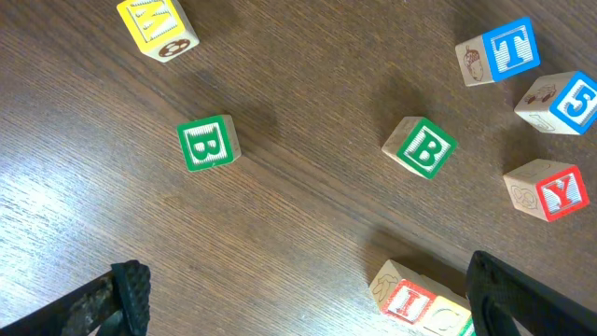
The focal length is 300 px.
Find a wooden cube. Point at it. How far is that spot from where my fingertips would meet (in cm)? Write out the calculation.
Where the fingertips would meet: pixel (295, 276), depth ~ 9.5 cm
Wooden cube: pixel (544, 183), depth ~ 19.9 cm
Forward = object depth - fingertip depth = 19.9 - 9.5 = 10.4 cm
Right of the fingertips ~ 16.5 cm
Down from the fingertips ~ -2.4 cm
Total distance = sqrt(forward**2 + right**2 + down**2) = sqrt(10.4**2 + 16.5**2 + (-2.4)**2) = 19.7 cm
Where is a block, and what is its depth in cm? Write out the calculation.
Position in the image: (496, 55)
Edge pixels: (489, 32), (508, 77)
Apparent size = sqrt((508 - 489)**2 + (77 - 32)**2) = 49 px
Actual size ~ 3.0 cm
Depth = focal length * actual size / apparent size = 300 * 3.0 / 49 = 18.4 cm
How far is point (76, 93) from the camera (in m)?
0.21
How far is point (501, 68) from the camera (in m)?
0.19
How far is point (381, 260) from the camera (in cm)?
23.7
